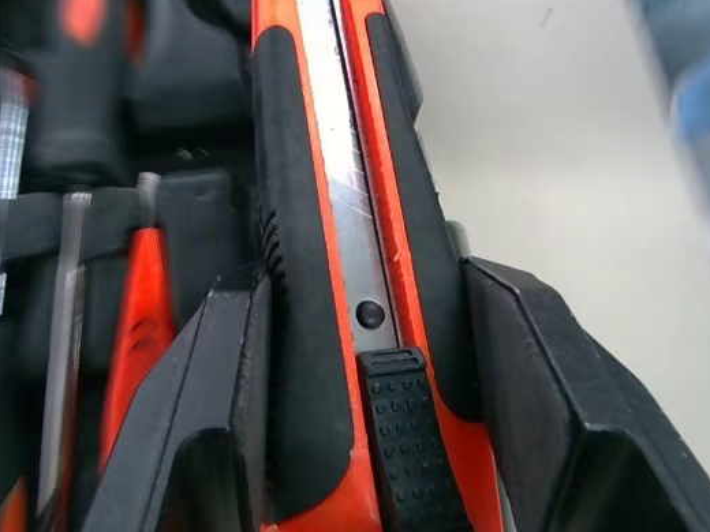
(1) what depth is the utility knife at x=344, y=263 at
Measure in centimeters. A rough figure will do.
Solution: The camera is 10 cm from the utility knife at x=344, y=263.
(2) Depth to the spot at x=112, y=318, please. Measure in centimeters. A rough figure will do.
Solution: Somewhere near 13 cm.
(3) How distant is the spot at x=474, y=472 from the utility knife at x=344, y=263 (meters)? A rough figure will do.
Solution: Estimated: 0.04 m.
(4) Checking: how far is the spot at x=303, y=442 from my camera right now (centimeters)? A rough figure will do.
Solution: Maybe 8 cm.
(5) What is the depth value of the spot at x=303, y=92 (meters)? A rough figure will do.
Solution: The depth is 0.10 m.
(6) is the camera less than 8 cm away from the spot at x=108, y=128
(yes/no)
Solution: No.
